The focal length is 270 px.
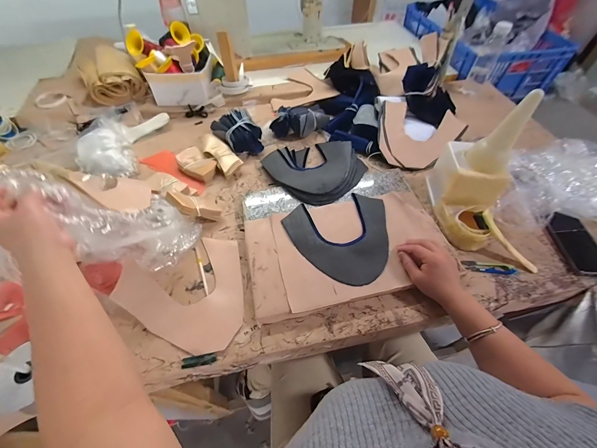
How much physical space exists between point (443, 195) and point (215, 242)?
49.6cm

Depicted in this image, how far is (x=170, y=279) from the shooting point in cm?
52.7

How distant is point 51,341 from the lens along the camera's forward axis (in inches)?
11.07

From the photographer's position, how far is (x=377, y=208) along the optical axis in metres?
0.60

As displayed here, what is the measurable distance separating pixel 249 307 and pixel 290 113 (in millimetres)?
519

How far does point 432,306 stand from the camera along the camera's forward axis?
0.49 m

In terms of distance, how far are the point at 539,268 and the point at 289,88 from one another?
835 mm

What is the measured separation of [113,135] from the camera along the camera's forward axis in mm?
675

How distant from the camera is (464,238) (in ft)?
1.79

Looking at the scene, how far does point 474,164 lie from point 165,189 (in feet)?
2.13

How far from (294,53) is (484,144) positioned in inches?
31.10

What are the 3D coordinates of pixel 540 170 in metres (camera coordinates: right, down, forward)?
(0.582, -0.129, 0.657)

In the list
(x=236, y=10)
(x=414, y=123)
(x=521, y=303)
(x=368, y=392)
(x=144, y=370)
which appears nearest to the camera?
(x=368, y=392)

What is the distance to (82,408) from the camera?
255mm

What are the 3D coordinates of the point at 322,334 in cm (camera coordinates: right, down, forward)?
(4.1, 19.0, 46.8)

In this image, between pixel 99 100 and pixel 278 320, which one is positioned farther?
pixel 99 100

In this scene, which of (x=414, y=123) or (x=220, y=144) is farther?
(x=414, y=123)

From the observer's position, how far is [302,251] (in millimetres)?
537

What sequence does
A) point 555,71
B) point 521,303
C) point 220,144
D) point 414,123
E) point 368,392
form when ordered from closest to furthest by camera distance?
point 368,392 → point 521,303 → point 220,144 → point 414,123 → point 555,71

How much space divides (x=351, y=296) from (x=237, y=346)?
0.21m

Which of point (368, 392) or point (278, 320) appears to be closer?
point (368, 392)

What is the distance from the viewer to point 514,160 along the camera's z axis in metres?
0.66

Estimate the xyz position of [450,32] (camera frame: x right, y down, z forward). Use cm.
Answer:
(46.2, -58.3, 83.1)
